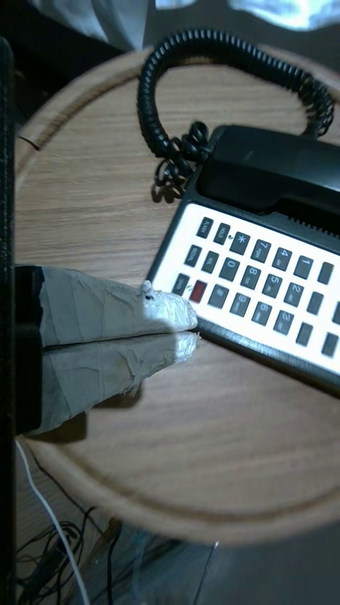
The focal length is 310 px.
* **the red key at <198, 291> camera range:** 208mm
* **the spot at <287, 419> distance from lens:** 222mm
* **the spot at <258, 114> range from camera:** 254mm
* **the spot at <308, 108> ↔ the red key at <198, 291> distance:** 187mm
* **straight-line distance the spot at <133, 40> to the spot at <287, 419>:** 661mm
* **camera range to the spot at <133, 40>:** 541mm
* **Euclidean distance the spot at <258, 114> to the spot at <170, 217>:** 120mm
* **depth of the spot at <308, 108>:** 251mm
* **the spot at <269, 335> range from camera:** 200mm
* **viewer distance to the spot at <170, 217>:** 236mm
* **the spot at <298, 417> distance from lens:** 222mm
